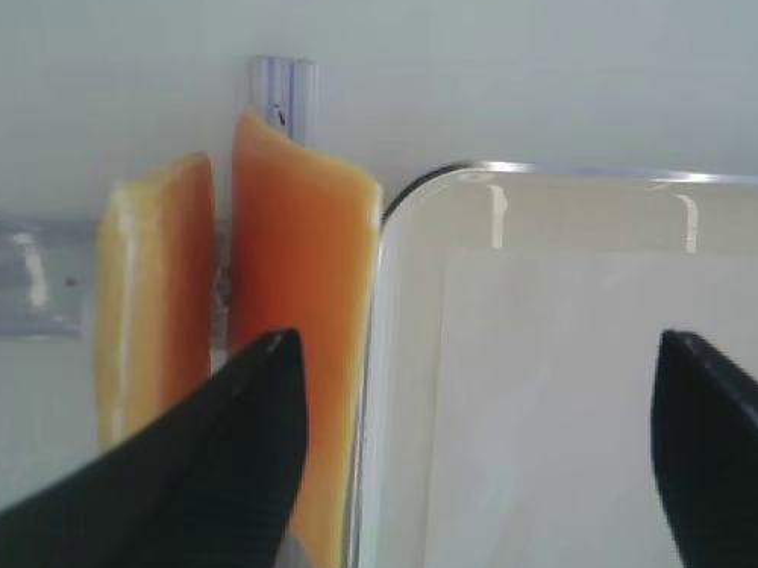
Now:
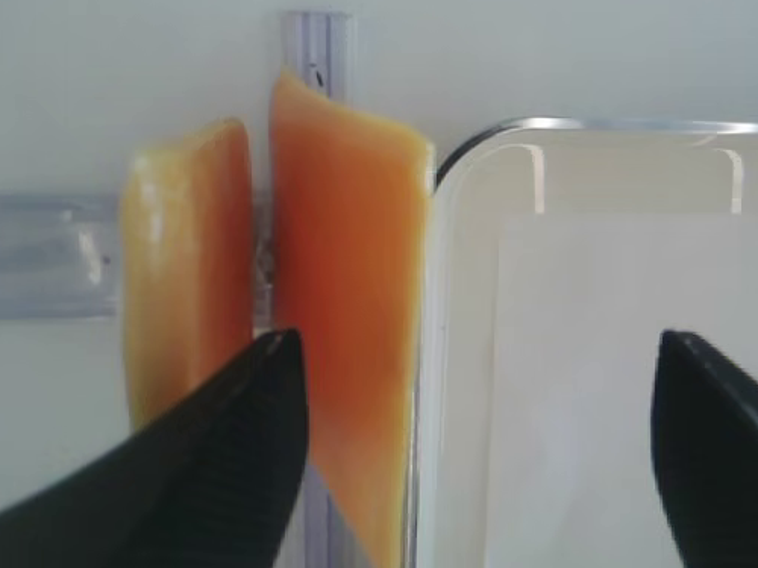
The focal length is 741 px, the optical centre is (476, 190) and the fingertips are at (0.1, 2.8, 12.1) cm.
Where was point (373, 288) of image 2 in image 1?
[323, 312]
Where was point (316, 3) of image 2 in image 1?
[280, 50]
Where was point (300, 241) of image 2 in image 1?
[258, 269]
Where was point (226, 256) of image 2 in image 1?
[189, 281]
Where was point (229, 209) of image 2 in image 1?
[194, 238]
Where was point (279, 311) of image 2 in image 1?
[235, 332]
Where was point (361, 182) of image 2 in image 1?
[315, 216]
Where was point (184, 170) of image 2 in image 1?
[156, 201]
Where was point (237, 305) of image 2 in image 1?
[197, 326]
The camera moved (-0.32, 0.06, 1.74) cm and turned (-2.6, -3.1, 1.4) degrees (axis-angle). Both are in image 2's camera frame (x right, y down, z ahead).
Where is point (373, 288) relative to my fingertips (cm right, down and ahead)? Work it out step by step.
Match in image 1: (323, 312)
Lens distortion: small
Corrected for the turn = (323, 312) rotated by (2.6, 3.1, -1.4) degrees = (368, 280)
Disparity in y = 280 − 288 = -8 px, too small to triangulate
Depth ≈ 13.8 cm
Right of the camera = (x − centre x) × depth ÷ focal length = (373 − 476) × 13.8 ÷ 741 = -1.9 cm
Down from the camera = (y − centre y) × depth ÷ focal length = (288 − 190) × 13.8 ÷ 741 = 1.8 cm
From the fingertips = (right, down, depth) − fingertips = (-1.9, 1.8, 13.8) − (0.1, 2.8, 12.1) = (-2.0, -1.0, 1.7) cm
Between the fingers? no
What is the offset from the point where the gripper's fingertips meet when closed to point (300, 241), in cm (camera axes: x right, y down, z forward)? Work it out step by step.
Match in image 1: (258, 269)
Lens distortion: small
Corrected for the turn = (258, 269) rotated by (2.6, 3.1, -1.4) degrees = (303, 239)
Disparity in x = 303 − 300 = 3 px, too small to triangulate
Depth ≈ 17.3 cm
Right of the camera = (x − centre x) × depth ÷ focal length = (300 − 476) × 17.3 ÷ 741 = -4.1 cm
Down from the camera = (y − centre y) × depth ÷ focal length = (241 − 190) × 17.3 ÷ 741 = 1.2 cm
From the fingertips = (right, down, depth) − fingertips = (-4.1, 1.2, 17.3) − (0.1, 2.8, 12.1) = (-4.2, -1.6, 5.2) cm
Between the fingers? no
